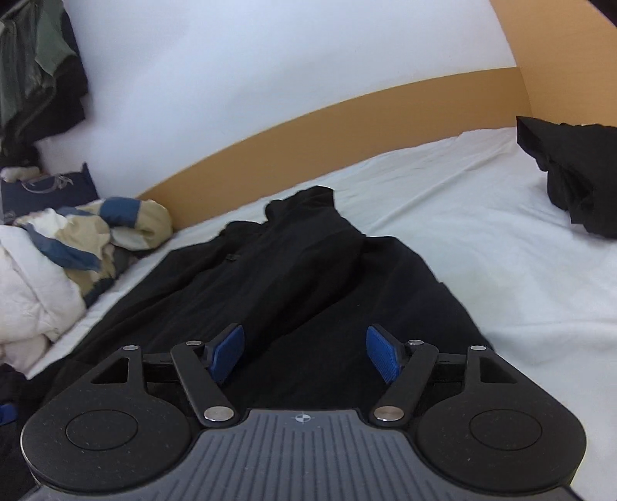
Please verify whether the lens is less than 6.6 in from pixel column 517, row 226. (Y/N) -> N
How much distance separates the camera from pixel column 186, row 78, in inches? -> About 29.2 in
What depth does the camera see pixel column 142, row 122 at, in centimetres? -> About 83.5 cm
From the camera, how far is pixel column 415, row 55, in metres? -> About 0.598 m
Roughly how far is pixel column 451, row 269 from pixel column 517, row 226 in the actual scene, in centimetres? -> About 9.7 cm
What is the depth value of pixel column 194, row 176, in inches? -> About 32.9 in
